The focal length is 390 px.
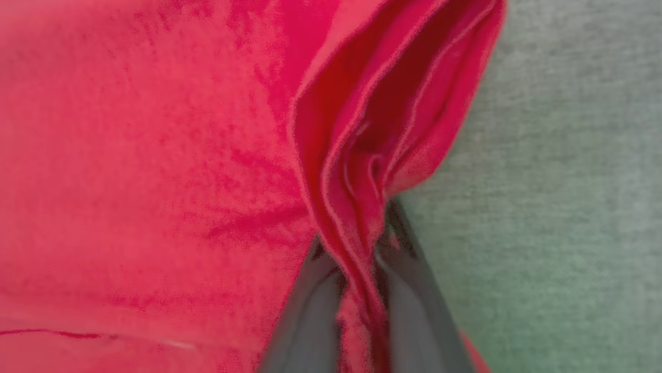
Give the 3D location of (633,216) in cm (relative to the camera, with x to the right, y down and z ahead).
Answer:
(6.8, 0.7, 8.2)

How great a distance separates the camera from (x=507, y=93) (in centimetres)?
8.7

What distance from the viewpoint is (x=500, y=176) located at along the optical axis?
8.9 cm

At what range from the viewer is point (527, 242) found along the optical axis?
8.8cm

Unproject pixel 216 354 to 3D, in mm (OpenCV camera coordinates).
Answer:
(-29, 43, 103)

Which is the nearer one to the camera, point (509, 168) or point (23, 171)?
point (509, 168)

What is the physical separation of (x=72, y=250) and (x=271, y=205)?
5.7 cm

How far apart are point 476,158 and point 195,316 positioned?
82 mm

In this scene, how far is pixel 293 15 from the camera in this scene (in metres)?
0.091

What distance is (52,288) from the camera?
110 mm

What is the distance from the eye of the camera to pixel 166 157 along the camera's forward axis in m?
0.102

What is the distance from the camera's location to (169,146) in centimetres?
10.2

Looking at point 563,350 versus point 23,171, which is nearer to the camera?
point 563,350

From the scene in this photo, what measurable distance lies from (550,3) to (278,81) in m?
0.066

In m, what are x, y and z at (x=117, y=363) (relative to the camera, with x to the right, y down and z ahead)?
(-0.058, 0.048, 0.110)

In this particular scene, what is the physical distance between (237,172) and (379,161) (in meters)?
0.037

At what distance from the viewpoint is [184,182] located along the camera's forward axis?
0.331 ft

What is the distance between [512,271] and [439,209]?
0.074 ft

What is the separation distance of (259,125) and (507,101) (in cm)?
5.9

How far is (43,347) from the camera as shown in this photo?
11.5 cm

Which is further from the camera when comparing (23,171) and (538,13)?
(23,171)
